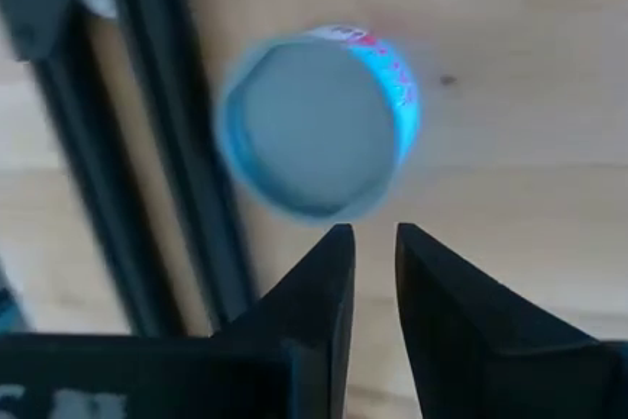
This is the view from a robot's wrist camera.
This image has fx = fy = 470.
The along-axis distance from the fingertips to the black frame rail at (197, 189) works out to 3.3 inches.
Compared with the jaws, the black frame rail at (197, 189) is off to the left.
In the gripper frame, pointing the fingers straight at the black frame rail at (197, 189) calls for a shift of 2.6 inches to the left and 0.9 inches down.
